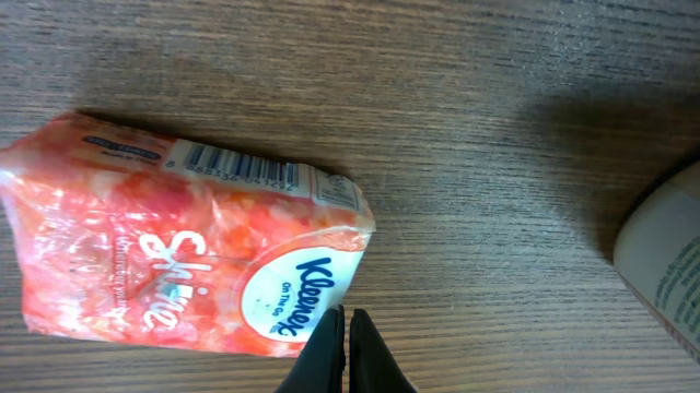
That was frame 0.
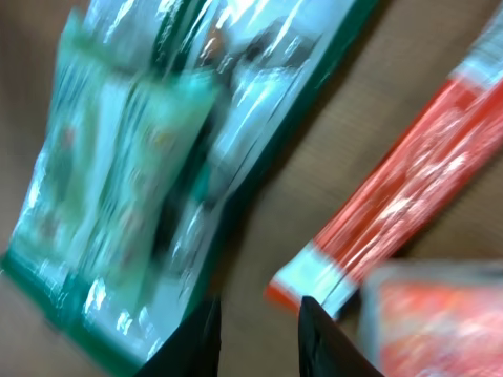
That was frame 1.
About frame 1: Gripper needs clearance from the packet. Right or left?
Left
